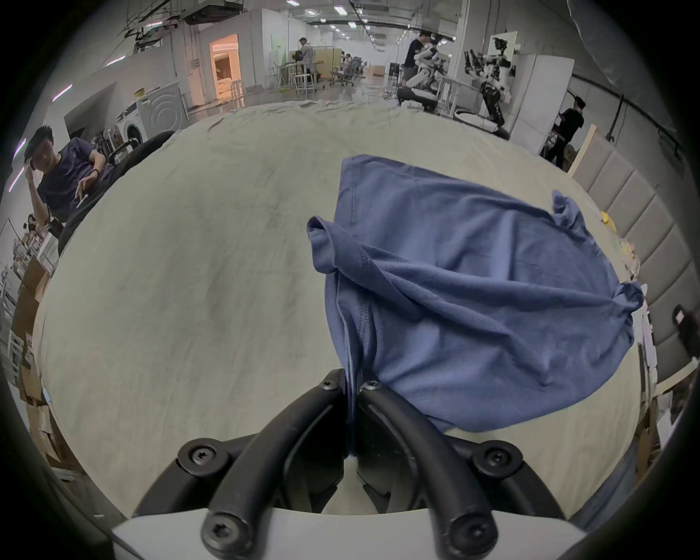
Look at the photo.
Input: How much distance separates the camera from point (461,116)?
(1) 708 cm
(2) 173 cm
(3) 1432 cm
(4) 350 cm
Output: 2
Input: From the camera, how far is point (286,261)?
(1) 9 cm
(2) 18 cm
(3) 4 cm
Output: 2
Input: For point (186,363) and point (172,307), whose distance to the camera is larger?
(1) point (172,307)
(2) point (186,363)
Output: 1
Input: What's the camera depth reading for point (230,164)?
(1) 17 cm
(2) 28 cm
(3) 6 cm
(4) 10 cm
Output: 2
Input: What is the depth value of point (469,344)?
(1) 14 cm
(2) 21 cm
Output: 1
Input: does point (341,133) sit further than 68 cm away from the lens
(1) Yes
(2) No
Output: 2
